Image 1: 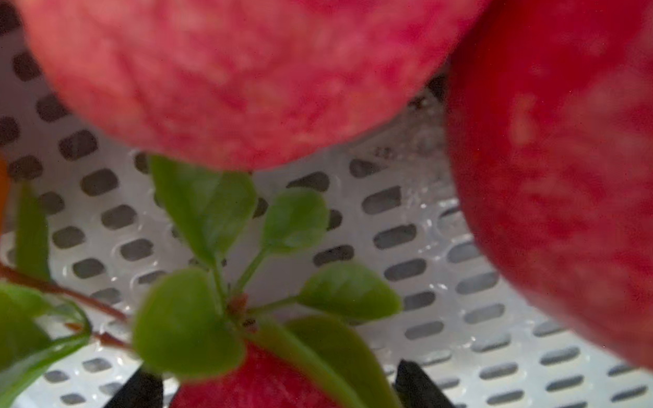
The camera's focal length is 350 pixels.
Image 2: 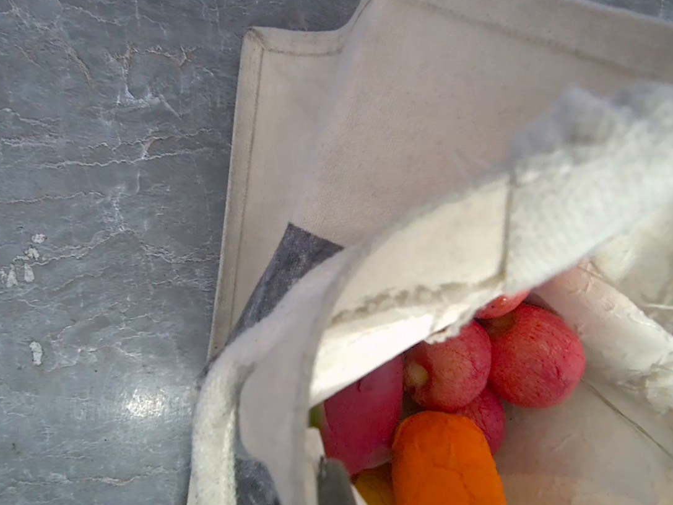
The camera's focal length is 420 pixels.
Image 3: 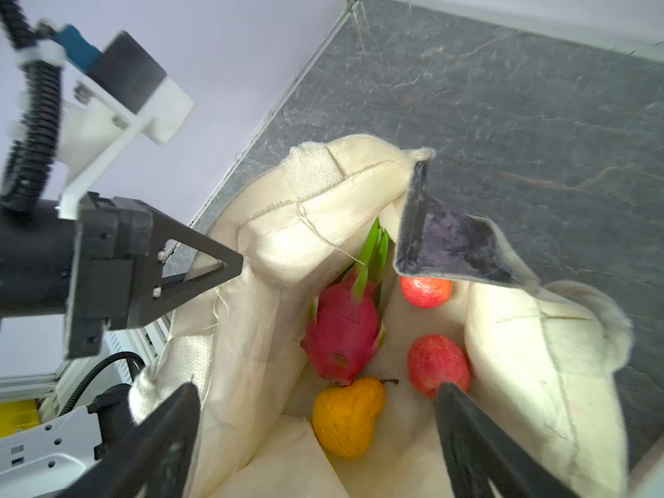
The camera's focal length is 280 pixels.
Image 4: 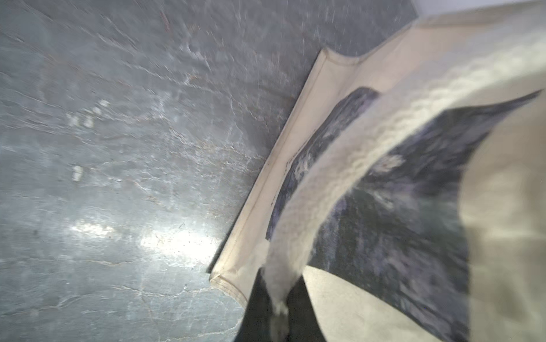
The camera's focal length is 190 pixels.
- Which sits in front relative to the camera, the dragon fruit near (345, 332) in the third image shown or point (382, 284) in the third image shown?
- The dragon fruit near (345, 332) in the third image shown, by the look of it.
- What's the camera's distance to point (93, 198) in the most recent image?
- It's roughly 0.201 m from the lens.
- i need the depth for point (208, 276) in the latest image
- The camera is 0.282 m from point (208, 276) in the latest image.
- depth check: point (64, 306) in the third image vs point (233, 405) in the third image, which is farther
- It's point (233, 405) in the third image.
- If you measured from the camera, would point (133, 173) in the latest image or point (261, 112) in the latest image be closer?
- Point (133, 173) in the latest image is nearer the lens.
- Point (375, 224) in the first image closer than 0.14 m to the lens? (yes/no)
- Yes.
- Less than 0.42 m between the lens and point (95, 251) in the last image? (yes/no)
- Yes.
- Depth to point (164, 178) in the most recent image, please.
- About 0.229 m from the camera.
